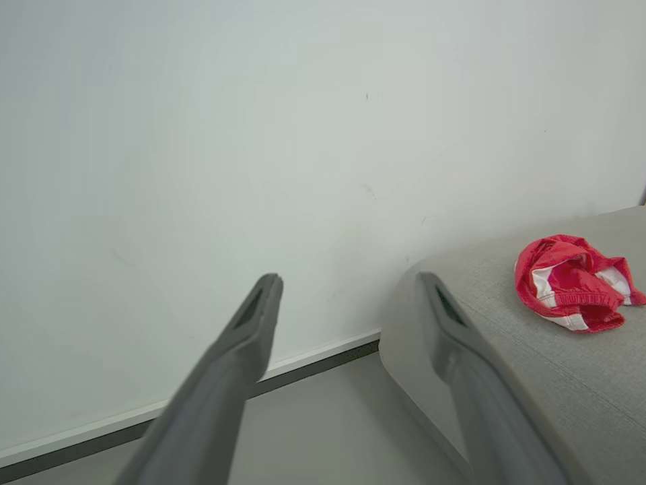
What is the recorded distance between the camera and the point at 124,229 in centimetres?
48.1

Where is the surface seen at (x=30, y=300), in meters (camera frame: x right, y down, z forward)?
(-0.406, 0.081, 0.457)

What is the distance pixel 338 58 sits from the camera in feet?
1.72

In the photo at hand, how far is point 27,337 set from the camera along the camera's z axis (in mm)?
471

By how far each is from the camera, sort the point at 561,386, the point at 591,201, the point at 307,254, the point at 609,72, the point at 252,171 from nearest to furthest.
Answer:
the point at 561,386 → the point at 252,171 → the point at 307,254 → the point at 609,72 → the point at 591,201

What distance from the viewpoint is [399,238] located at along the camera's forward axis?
73.4 cm

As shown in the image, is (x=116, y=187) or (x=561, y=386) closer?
(x=561, y=386)

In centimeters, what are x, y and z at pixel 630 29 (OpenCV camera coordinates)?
(82.0, -57.3, 80.9)

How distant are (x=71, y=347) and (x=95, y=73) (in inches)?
15.57

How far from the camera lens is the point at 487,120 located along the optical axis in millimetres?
712

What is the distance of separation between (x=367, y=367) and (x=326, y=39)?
0.69m

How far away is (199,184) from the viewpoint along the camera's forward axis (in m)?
0.50

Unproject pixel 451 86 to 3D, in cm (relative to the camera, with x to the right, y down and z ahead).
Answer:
(25.3, -30.7, 63.9)

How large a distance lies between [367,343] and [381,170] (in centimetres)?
43.3

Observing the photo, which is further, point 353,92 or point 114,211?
point 353,92

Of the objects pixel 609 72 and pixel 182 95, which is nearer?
pixel 182 95

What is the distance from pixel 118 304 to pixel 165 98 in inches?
12.42

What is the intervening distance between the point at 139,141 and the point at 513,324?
1.850 feet

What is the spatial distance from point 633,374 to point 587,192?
944mm

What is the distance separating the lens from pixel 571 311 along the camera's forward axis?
1.256 feet

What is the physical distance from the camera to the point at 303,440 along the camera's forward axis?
0.62m

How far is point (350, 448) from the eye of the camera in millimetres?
605

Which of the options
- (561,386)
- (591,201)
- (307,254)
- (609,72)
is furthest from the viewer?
(591,201)
